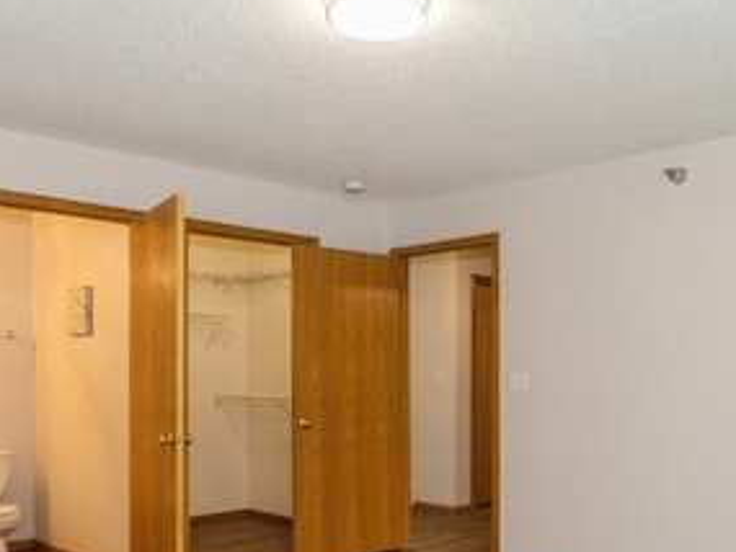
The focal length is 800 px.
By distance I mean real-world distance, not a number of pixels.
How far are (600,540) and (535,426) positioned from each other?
795mm

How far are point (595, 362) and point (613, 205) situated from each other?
897mm

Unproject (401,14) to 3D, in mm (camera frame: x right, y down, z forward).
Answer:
(116, -778, 2569)

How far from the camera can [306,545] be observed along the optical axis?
5.01 m

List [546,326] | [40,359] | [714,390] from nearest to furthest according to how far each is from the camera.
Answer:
[714,390] < [546,326] < [40,359]

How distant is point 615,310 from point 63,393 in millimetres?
3609

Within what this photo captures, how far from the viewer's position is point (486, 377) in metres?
7.51

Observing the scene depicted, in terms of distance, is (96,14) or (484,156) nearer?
(96,14)

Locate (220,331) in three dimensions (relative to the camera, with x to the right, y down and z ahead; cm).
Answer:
(-128, 53, 729)

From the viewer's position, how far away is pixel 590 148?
14.1 feet

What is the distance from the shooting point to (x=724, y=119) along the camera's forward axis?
3.76 meters

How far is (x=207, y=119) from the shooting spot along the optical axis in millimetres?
3981

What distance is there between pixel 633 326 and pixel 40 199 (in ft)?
10.4

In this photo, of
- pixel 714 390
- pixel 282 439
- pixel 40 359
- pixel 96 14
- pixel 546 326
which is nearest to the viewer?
pixel 96 14

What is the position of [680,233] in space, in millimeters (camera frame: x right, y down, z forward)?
(1665, -217, 4175)

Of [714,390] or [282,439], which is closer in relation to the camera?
[714,390]

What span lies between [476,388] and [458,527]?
1470mm

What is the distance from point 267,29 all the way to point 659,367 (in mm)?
2637

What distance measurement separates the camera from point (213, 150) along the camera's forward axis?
456cm

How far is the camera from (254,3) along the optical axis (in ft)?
8.94

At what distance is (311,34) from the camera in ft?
9.68

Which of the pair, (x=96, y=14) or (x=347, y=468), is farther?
(x=347, y=468)

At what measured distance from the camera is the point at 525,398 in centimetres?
488
